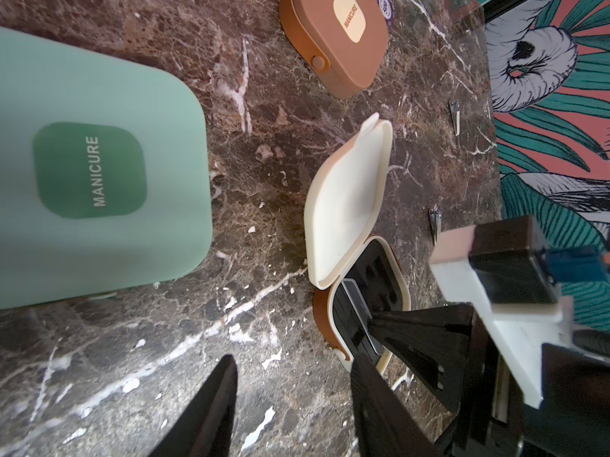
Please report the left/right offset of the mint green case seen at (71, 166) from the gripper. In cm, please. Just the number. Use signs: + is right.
-9.7
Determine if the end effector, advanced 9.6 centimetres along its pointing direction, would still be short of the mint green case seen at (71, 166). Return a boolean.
False
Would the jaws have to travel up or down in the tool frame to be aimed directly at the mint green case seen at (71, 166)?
up
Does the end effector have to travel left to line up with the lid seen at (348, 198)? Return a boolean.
False
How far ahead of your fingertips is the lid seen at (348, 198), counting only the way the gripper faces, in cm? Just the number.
11.4
